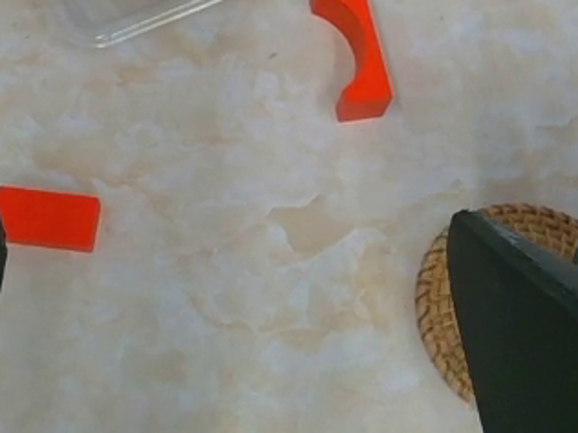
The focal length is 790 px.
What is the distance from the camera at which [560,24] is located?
0.451 meters

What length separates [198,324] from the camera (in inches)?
14.98

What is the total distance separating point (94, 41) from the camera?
415 mm

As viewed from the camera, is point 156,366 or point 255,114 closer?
point 156,366

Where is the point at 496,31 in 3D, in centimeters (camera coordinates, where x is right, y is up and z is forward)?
(11.5, 10.4, 44.5)

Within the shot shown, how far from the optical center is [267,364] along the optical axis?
0.379 metres

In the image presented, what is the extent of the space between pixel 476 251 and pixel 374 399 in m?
0.257

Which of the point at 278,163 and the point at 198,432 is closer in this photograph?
the point at 198,432

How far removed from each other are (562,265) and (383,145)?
0.995 feet

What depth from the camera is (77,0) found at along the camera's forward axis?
42.2 centimetres

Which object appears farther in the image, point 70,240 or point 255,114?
point 255,114

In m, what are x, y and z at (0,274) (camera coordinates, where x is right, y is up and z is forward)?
(-0.054, -0.011, 0.146)

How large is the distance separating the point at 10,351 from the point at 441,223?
219 mm

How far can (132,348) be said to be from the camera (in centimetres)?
37.4

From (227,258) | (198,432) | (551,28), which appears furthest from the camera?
(551,28)

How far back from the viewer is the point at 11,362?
365 mm

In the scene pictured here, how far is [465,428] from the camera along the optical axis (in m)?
0.382

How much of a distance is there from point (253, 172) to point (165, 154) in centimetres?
4.6

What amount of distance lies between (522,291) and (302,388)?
0.272 metres

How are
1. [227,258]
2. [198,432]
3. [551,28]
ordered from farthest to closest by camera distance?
1. [551,28]
2. [227,258]
3. [198,432]

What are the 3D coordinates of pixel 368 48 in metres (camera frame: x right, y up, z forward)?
(0.040, 0.087, 0.405)

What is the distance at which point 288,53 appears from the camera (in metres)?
0.427
